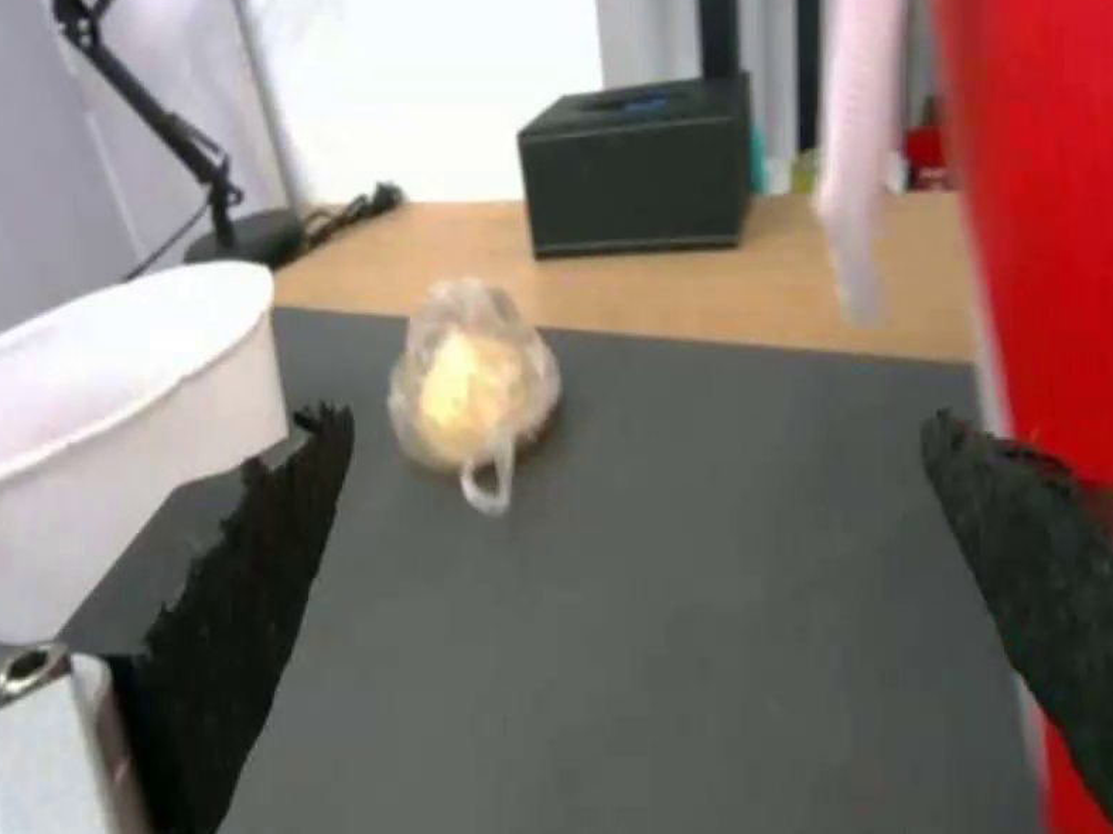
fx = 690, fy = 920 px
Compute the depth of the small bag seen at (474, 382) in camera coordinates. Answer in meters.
The camera is 0.421 meters from the small bag seen at (474, 382).

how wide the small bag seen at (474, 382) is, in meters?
Something like 0.105 meters.

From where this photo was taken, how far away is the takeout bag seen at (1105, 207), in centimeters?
Its depth is about 11.7 centimeters.

